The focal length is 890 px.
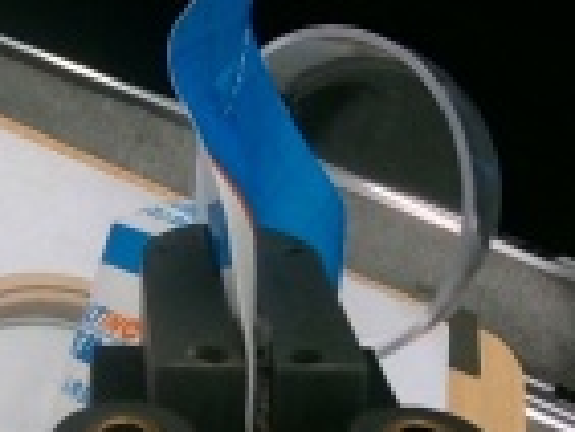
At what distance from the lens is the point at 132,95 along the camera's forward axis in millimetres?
1520

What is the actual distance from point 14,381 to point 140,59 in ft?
4.239

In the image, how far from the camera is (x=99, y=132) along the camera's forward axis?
4.939ft

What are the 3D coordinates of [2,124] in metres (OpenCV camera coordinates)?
(-0.140, -0.045, 0.427)

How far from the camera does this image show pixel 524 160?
1441 millimetres

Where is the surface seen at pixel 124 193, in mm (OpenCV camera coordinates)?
(-78, -11, 417)

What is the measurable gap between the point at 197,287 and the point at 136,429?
2.9 centimetres

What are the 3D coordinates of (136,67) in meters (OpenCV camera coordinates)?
(-0.252, -0.243, 1.472)

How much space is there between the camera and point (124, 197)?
41.5 cm

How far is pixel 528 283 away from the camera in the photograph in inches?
66.63

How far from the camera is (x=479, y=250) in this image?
0.639 feet

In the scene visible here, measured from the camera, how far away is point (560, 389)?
1.456 metres

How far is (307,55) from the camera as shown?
0.218 metres

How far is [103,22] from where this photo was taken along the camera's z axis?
55.96 inches
